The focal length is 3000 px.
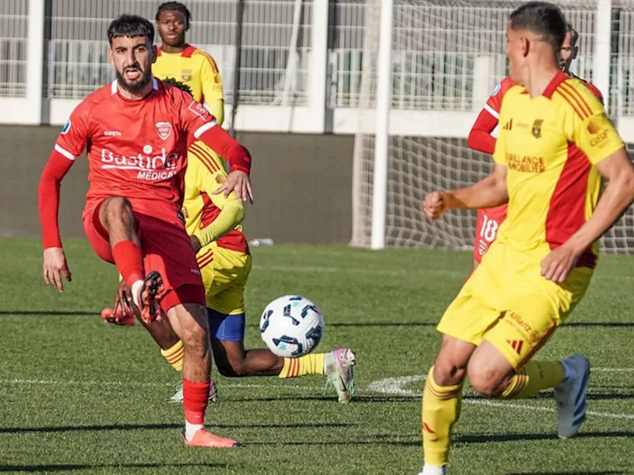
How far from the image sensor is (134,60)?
45.0 ft

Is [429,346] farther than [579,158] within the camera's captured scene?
Yes

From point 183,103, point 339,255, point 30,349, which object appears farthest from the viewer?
point 339,255

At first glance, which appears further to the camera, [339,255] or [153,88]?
[339,255]

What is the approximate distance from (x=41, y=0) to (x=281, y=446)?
37.5m

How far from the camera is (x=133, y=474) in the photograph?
11384 millimetres

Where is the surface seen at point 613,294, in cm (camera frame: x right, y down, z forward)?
(310, 59, 3135)

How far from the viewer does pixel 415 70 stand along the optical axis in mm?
46466

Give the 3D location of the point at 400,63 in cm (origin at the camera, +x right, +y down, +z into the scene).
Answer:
(129, -270, 4650)

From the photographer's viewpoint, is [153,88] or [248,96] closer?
[153,88]

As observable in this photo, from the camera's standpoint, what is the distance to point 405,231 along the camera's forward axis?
46029mm

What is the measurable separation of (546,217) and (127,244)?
262cm

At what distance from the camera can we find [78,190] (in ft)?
152

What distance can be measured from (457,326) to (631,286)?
22.2 meters

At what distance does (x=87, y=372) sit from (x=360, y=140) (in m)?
26.5

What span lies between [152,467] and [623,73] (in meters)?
33.8

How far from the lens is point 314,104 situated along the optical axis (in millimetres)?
50594

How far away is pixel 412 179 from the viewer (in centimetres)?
4590

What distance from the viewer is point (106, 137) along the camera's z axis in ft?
45.7

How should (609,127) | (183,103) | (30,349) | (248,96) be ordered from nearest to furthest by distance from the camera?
1. (609,127)
2. (183,103)
3. (30,349)
4. (248,96)

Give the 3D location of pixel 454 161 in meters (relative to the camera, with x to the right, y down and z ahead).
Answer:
(2.09, -1.16, 45.65)

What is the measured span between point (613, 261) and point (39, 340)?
808 inches

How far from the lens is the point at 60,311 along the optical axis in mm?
25832
